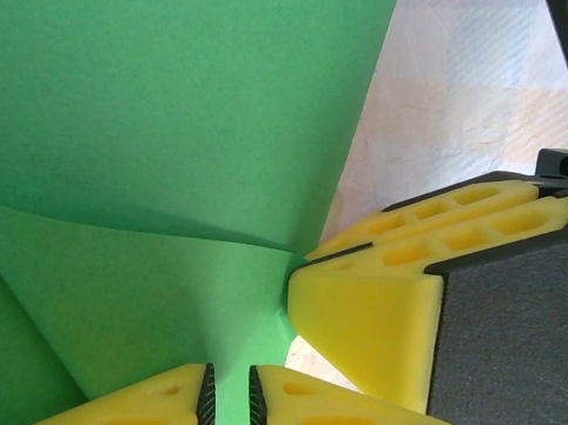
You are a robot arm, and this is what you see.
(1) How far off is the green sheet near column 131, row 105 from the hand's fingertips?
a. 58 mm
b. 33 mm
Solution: a. 58 mm
